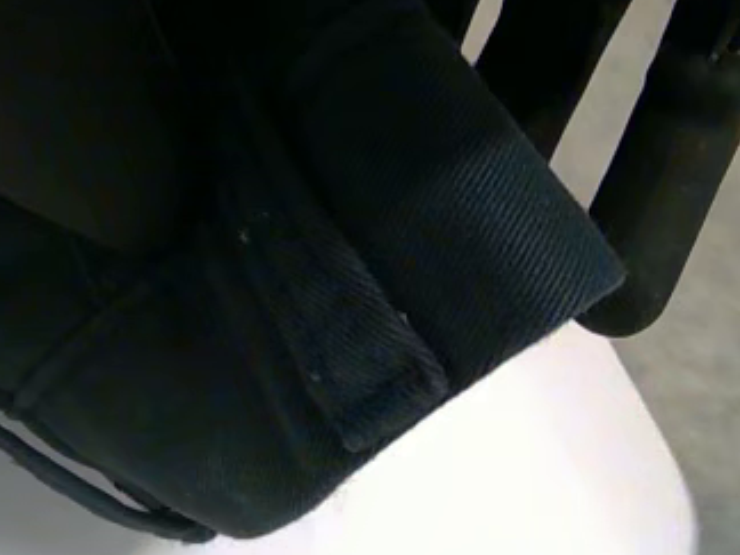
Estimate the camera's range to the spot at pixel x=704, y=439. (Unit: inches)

About 26.2 in.

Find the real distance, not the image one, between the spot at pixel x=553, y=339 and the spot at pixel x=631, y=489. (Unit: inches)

About 4.8 in.

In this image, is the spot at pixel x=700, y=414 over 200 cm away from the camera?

Nope.

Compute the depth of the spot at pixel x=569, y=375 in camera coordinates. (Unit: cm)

About 60.0 cm.

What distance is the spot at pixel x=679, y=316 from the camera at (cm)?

About 63.3 cm.

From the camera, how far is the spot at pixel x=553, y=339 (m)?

About 0.586 m.

